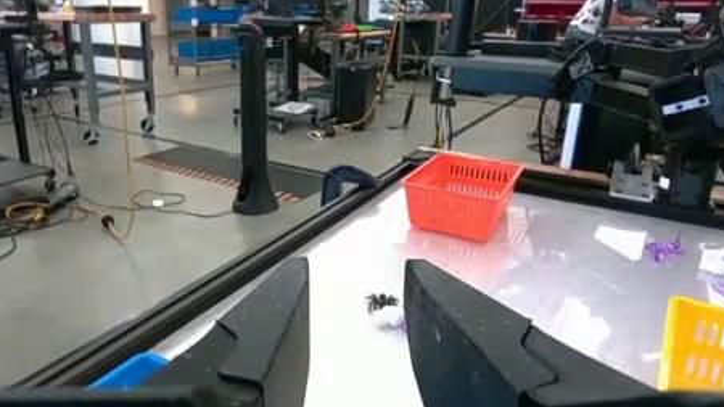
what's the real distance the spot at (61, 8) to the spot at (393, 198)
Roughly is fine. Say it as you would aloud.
Three thousand five hundred eighty-seven millimetres
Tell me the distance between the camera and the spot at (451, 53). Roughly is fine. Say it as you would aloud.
One thousand one hundred ninety-one millimetres
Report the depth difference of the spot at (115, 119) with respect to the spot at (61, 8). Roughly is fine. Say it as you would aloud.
One thousand one hundred thirteen millimetres
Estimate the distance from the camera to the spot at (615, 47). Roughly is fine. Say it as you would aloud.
Seven hundred sixty-one millimetres
